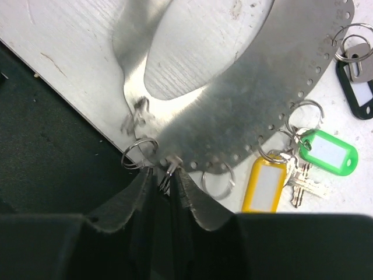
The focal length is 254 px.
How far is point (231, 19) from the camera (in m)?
0.150
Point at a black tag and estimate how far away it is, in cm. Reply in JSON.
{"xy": [358, 87], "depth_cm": 16.7}
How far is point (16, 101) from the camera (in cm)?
13.5
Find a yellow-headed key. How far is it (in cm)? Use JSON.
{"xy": [263, 185], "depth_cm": 16.2}
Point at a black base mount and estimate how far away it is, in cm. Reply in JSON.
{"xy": [10, 152], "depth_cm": 13.7}
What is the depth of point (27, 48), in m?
0.134
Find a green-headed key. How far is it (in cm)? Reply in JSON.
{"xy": [328, 152], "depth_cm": 16.7}
